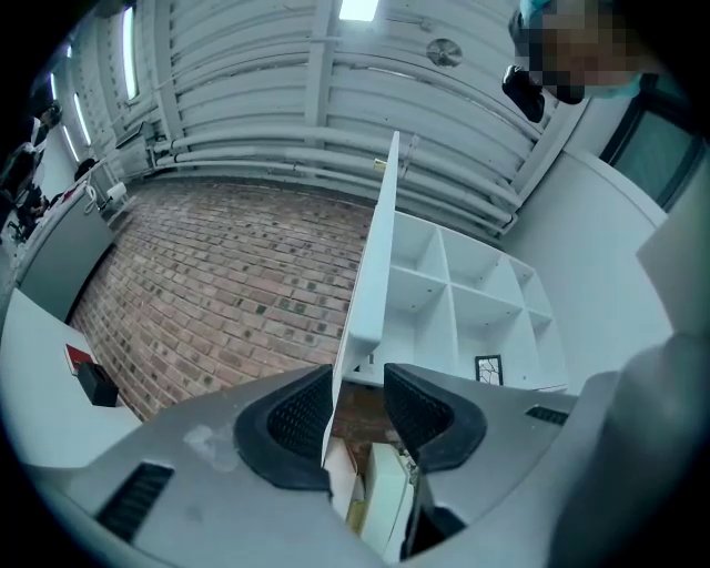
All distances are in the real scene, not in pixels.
Q1. Find the distance between the point at column 427, row 189 and the point at column 424, row 175. Use a full sentence.
A1. Going straight from the point at column 427, row 189 to the point at column 424, row 175 covers 0.131m.

Q2. Checking: how far is the point at column 308, row 163 from the point at column 230, row 295? Use a full sentence.
A2. The actual distance between the point at column 308, row 163 and the point at column 230, row 295 is close to 1.159m.

Q3. what depth is the point at column 230, row 295 at
Use a full sentence.
A3. The point at column 230, row 295 lies at roughly 0.650m from the camera.

Q4. Determine whether the point at column 424, row 175 is located at a distance greater than 2m from the camera. True or false?
A4. false

